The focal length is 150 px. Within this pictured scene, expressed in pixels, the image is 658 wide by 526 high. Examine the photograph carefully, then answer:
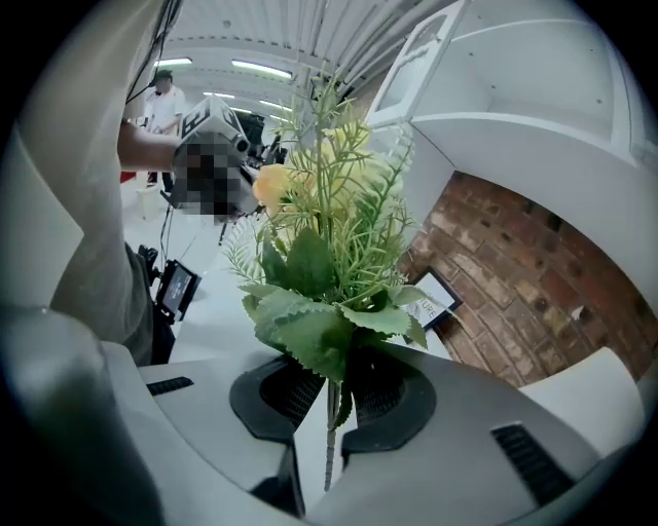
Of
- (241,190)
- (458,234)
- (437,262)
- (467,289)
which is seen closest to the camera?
(241,190)

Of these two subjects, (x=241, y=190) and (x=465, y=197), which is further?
(x=465, y=197)

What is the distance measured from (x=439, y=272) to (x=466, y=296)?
0.12m

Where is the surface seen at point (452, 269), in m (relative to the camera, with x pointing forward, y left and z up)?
(0.425, -0.376, -0.028)

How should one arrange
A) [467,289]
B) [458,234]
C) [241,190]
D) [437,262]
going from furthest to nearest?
[437,262], [458,234], [467,289], [241,190]

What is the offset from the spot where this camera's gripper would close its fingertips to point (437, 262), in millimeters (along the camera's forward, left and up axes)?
(373, -363, 47)

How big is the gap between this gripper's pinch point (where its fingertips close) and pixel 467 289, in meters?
0.48

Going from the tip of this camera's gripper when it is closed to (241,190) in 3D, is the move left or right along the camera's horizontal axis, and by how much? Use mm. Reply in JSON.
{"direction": "left", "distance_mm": 109}

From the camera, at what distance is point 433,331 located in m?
0.38

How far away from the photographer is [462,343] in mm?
341

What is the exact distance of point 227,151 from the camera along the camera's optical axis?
0.17m

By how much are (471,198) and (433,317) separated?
0.40m

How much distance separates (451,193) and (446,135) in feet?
0.92

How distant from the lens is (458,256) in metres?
0.41

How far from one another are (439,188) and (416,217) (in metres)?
0.12

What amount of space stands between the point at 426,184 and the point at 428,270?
0.26 m

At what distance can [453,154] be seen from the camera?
11.83 inches

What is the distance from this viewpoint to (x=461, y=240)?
41.2 centimetres

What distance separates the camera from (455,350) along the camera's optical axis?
0.35 meters

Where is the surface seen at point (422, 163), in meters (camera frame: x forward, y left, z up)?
(0.346, -0.236, 0.261)

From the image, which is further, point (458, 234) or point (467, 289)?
point (458, 234)

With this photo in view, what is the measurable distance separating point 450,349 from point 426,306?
0.16 meters

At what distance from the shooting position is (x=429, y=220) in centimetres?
53.6

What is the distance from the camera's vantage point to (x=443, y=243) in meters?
0.47

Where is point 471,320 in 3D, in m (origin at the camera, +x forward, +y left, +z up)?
(0.338, -0.385, -0.167)

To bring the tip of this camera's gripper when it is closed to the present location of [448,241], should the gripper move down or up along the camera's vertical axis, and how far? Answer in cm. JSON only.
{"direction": "up", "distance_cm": 11.7}
